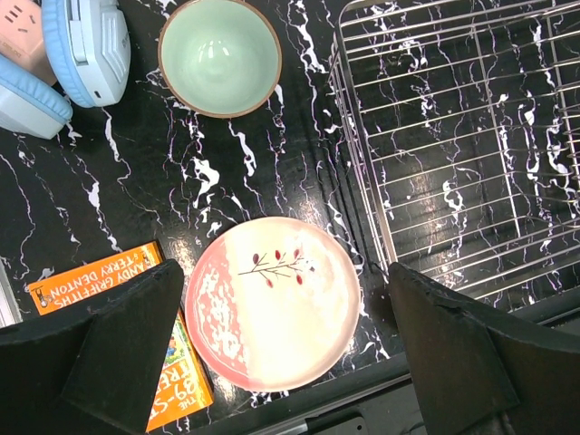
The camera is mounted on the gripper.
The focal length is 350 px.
Query: Do you think the point at (86, 285) or the point at (159, 277) is closer to the camera?
Result: The point at (159, 277)
Query: Which has the larger depth value, the point at (192, 64) or the point at (399, 106)?
Result: The point at (399, 106)
Query: Is it more than 1000 mm from the camera to the point at (384, 60)?
Result: Nope
Query: How far off is the point at (539, 101) from whoever took this picture, in mm?
Result: 482 mm
